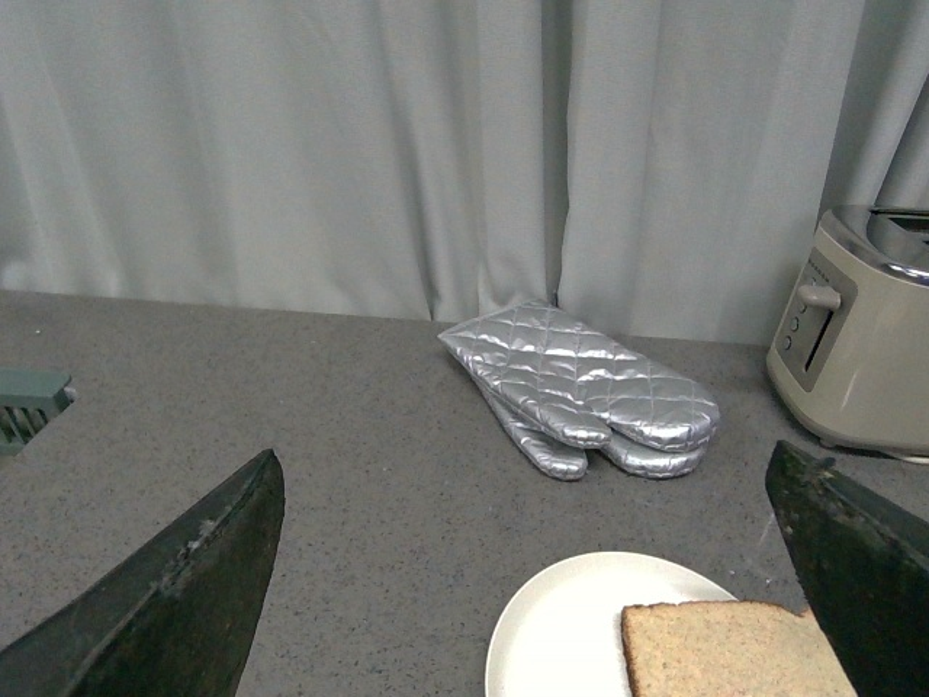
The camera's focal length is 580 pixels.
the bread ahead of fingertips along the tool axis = 136 mm.
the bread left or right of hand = Right.
